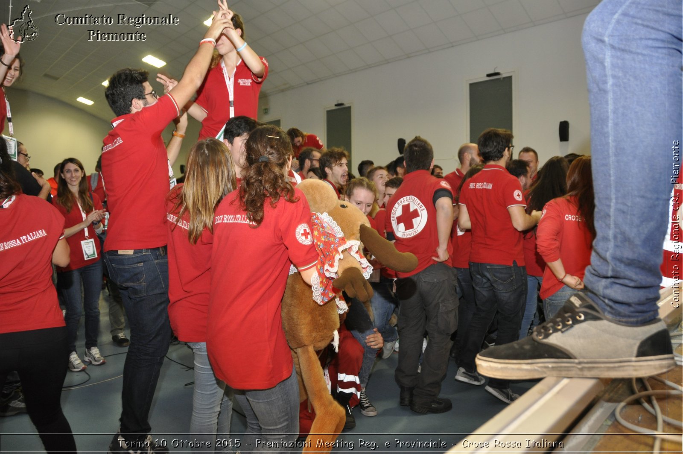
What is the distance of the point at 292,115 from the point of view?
14.1 m

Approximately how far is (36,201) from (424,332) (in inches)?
124

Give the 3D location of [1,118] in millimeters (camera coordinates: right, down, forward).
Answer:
(-2164, -689, 2705)

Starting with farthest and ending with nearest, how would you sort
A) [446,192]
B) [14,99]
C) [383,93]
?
[14,99] > [383,93] > [446,192]

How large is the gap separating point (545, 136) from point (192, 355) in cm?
780

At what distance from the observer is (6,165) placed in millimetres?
2100

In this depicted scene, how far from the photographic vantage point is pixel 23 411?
3.37 meters

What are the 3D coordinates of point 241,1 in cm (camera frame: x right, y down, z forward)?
(-231, -522, 986)

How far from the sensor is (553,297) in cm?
296

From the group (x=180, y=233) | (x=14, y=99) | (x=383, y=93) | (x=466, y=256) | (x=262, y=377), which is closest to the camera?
(x=262, y=377)

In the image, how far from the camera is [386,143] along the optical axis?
11648mm

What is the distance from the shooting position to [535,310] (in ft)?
14.2

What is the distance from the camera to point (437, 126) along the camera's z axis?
10469 millimetres

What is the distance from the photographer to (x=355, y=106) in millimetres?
12297

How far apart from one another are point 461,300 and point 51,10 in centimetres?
1168

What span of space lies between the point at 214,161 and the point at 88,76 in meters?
16.9

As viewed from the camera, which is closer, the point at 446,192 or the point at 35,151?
the point at 446,192

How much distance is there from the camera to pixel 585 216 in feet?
9.04

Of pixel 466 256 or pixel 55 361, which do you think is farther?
pixel 466 256

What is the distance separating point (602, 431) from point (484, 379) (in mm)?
3109

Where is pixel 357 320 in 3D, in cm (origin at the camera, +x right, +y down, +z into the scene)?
(12, 69, 312)

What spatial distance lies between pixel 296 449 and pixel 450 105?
934 centimetres
